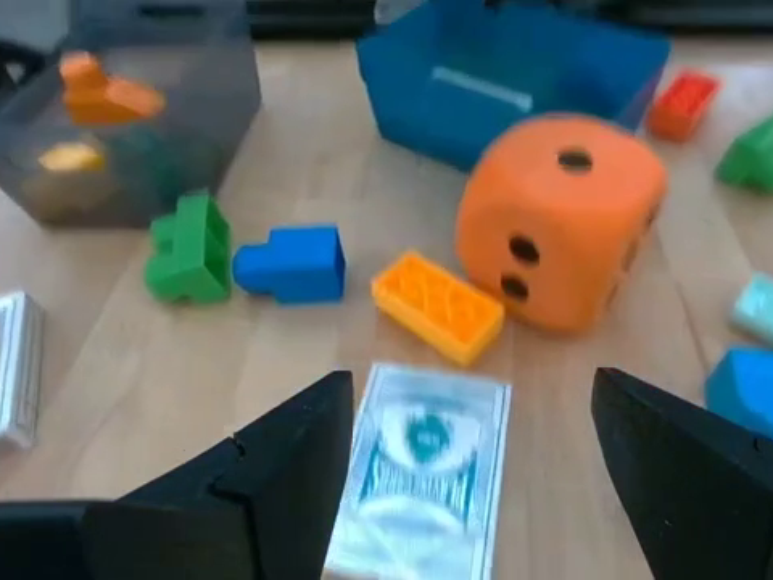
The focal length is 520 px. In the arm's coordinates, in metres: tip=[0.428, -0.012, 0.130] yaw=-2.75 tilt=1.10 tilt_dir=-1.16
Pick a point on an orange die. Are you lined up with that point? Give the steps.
Orange die: pixel (569, 178)
Where the gripper would land if lowered vertically: (457, 556)
Error right in the image ~ 0.054 m
Error up in the image ~ 0.136 m
Image right, in the arm's axes = (cos(yaw), sin(yaw)) = (cos(-2.75), sin(-2.75)) = (-0.924, -0.382)
Image up, in the arm's axes = (-sin(yaw), cos(yaw)) = (0.382, -0.924)
Move = error right * image right + error up * image up = 0.054 * (-0.924, -0.382) + 0.136 * (0.382, -0.924) = (0.002, -0.146) m
New position = tip + move = (0.428, -0.012) + (0.002, -0.146) = (0.430, -0.158) m
Distance to move = sqrt(0.002**2 + (-0.146)**2) = 0.146 m
Lined up (within 0.02 m)? 0.146 >= 0.02, so no
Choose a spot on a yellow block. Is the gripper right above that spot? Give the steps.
Yellow block: pixel (437, 305)
Where the gripper would land if lowered vertically: (457, 556)
Error right in the image ~ -0.006 m
Error up in the image ~ 0.117 m
Image right, in the arm's axes = (cos(yaw), sin(yaw)) = (cos(-2.75), sin(-2.75)) = (-0.924, -0.382)
Image up, in the arm's axes = (-sin(yaw), cos(yaw)) = (0.382, -0.924)
Move = error right * image right + error up * image up = -0.006 * (-0.924, -0.382) + 0.117 * (0.382, -0.924) = (0.050, -0.106) m
New position = tip + move = (0.428, -0.012) + (0.050, -0.106) = (0.478, -0.118) m
Distance to move = sqrt(0.050**2 + (-0.106)**2) = 0.117 m
Lined up (within 0.02 m)? 0.117 >= 0.02, so no
